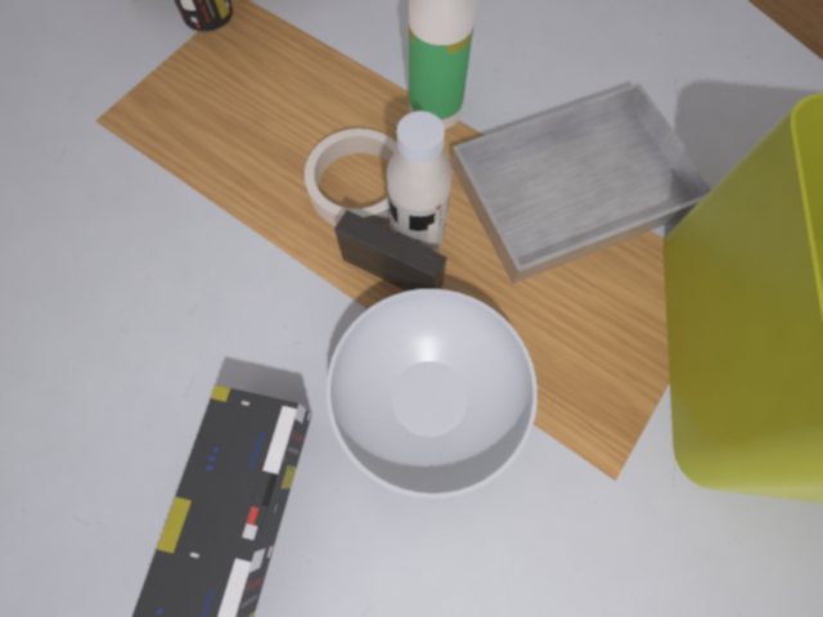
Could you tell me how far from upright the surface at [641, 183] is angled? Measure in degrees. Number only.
90
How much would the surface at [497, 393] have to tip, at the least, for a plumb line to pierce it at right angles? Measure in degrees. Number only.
32
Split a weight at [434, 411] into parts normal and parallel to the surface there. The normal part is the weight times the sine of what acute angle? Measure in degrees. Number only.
90
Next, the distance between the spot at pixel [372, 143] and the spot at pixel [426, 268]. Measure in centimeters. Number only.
16
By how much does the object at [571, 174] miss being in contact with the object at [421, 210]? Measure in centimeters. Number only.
4
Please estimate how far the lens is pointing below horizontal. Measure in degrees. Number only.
70
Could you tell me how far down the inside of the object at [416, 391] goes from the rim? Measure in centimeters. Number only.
5
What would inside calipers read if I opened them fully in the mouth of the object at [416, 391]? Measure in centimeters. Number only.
14
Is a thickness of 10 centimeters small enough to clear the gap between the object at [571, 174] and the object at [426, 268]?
No.
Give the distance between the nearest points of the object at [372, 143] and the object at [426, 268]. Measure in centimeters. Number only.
1
